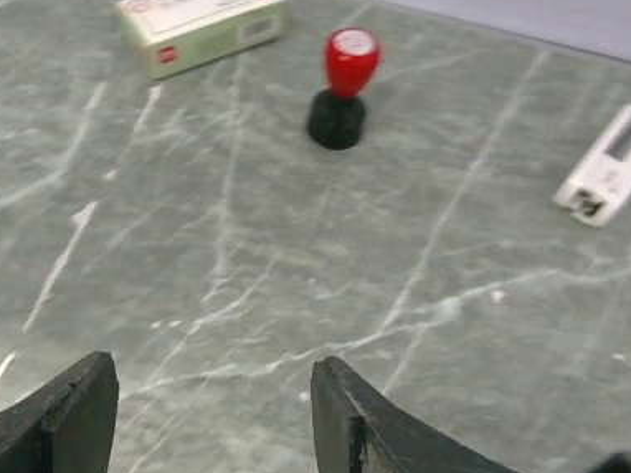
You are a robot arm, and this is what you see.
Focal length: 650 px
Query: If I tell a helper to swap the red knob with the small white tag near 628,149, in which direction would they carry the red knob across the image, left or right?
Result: right
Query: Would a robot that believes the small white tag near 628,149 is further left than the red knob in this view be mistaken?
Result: yes
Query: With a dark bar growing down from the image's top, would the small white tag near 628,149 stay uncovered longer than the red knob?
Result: yes
